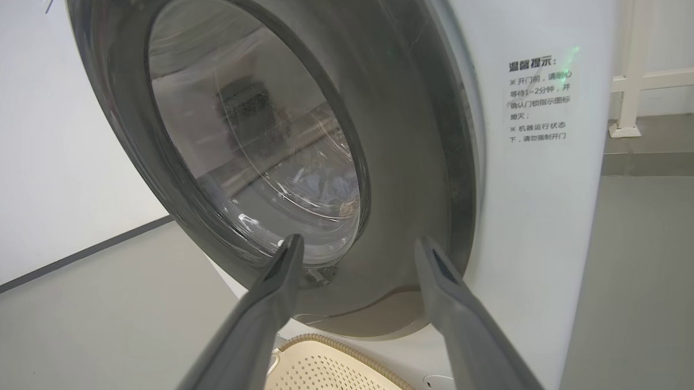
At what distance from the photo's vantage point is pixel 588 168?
149 mm

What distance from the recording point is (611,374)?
15.40 inches

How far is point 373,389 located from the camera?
39.5cm

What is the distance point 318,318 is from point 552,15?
33.1 centimetres

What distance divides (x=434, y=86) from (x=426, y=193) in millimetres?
57

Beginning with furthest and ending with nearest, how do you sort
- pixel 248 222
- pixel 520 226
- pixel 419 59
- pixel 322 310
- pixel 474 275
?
pixel 248 222
pixel 322 310
pixel 474 275
pixel 520 226
pixel 419 59

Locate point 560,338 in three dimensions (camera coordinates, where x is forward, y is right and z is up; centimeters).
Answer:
(21.5, 17.0, -11.5)

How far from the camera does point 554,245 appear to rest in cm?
18.0

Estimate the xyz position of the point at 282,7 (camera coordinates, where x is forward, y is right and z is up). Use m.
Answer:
(0.144, -0.033, 0.098)

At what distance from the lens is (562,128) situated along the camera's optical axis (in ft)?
0.477

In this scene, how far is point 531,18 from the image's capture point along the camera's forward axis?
0.129m

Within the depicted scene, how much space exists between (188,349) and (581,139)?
34.05 inches

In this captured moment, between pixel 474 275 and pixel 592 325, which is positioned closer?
pixel 474 275

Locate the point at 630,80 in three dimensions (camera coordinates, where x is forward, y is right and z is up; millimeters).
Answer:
(683, 734, 297)

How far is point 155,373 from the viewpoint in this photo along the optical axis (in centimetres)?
66.1

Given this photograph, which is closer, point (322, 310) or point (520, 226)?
point (520, 226)

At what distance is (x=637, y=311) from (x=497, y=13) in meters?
0.608

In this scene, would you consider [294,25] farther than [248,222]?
No

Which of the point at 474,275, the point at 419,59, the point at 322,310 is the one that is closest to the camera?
the point at 419,59

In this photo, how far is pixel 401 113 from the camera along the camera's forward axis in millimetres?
143

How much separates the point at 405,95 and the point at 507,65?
0.058m

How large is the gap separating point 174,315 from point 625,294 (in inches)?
43.31

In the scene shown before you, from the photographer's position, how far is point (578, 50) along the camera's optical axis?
12.6cm
